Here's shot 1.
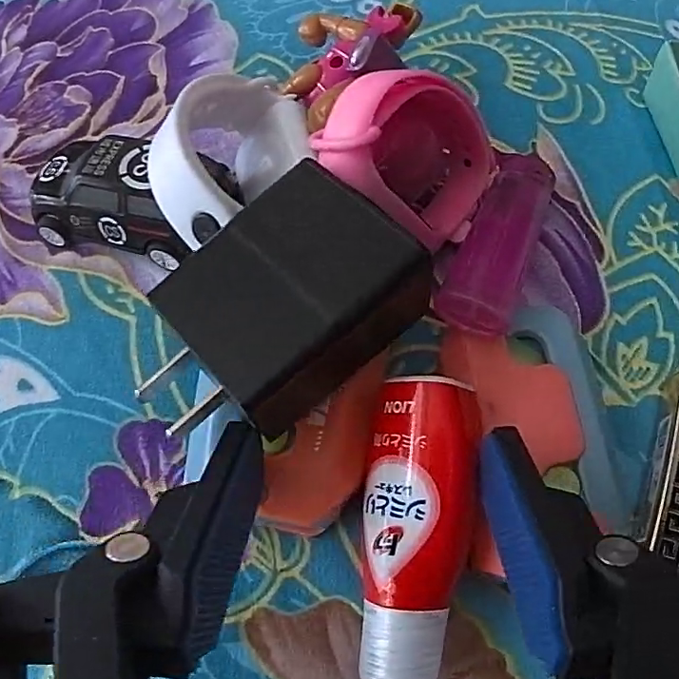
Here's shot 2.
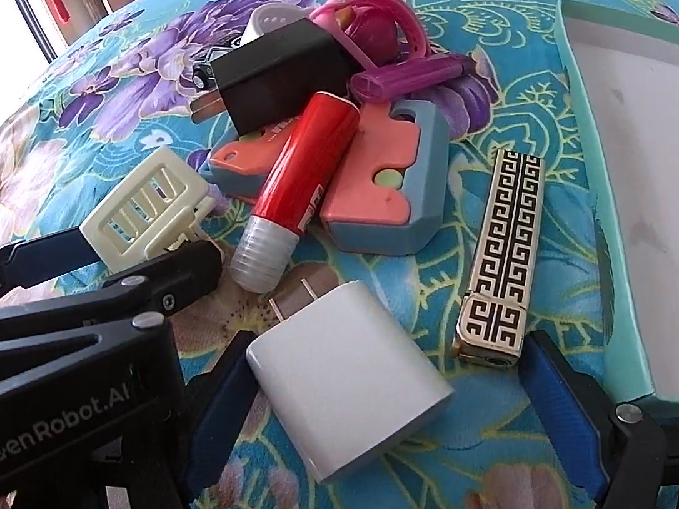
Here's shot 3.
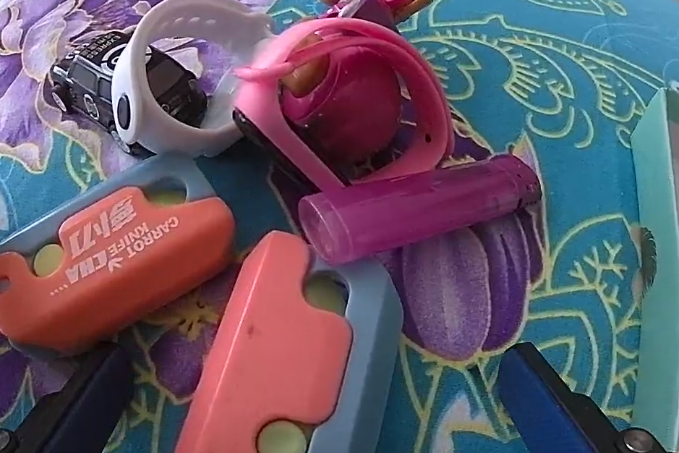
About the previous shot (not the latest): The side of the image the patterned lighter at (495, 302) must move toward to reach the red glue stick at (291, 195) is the left.
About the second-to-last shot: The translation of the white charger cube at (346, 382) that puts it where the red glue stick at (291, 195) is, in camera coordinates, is 2.3 centimetres to the left, 4.9 centimetres up and 3.7 centimetres forward.
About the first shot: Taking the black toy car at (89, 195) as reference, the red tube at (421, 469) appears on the right side in the photo.
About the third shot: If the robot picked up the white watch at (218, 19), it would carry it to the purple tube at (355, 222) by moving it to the right in the frame.
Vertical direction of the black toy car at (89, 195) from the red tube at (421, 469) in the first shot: up
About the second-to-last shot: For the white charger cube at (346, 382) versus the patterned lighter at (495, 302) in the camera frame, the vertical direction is down.
